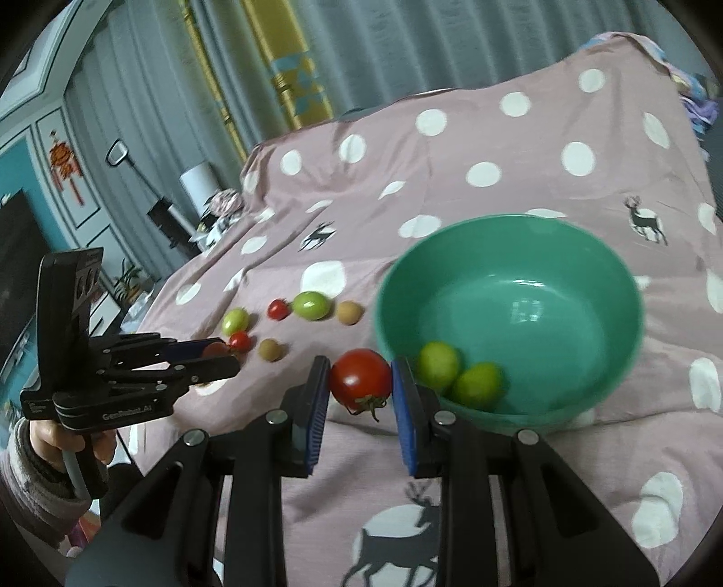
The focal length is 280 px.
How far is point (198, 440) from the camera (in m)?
0.061
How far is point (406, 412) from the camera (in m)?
0.080
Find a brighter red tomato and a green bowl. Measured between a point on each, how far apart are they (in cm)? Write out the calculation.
Brighter red tomato: at (360, 379), depth ≈ 10.6 cm
Green bowl: at (510, 235), depth ≈ 24.4 cm
Gap in the image plane ≈ 17.4 cm
Depth gap = 24.4 − 10.6 = 13.8 cm
Total distance = √(gap in the image plane² + depth gap²) = √(17.4² + 13.8²) = 22.2 cm
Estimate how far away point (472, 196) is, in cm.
44.6
